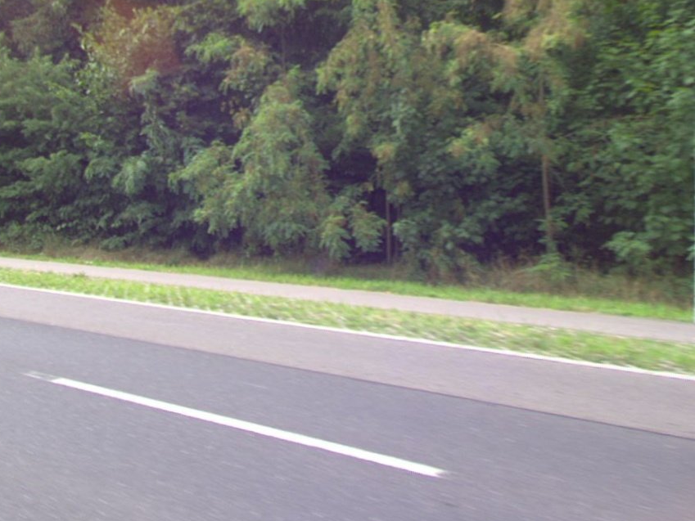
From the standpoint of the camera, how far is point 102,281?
12542 millimetres

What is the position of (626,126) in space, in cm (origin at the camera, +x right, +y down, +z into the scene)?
(430, -207, 1354)

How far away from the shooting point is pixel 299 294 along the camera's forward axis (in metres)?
11.7

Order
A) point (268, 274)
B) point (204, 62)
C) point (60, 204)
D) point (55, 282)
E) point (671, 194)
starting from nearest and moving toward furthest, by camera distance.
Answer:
point (55, 282), point (671, 194), point (268, 274), point (204, 62), point (60, 204)

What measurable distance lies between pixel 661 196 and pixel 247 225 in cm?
724

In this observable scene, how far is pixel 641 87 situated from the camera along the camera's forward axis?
14.3 m

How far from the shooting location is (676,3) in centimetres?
1423

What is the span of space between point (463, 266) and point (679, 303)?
3082 mm

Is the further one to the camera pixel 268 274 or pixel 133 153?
pixel 133 153

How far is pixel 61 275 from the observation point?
13.5 m

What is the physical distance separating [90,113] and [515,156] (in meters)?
9.85

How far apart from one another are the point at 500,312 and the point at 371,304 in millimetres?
1567

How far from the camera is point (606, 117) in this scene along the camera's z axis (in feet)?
48.3

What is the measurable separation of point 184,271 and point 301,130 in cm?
372

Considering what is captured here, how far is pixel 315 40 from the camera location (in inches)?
717

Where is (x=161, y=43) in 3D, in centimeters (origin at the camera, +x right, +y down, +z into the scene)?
(-420, -478, 1787)

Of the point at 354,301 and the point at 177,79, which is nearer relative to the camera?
the point at 354,301

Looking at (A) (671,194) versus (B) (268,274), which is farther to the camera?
(B) (268,274)

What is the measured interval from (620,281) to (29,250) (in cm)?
1342

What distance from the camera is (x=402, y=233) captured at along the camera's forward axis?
14166 millimetres

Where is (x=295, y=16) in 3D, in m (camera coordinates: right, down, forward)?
(-1.17, -5.37, 18.18)

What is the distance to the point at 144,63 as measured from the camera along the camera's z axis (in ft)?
59.7

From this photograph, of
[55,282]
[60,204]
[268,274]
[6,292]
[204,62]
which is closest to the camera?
[6,292]
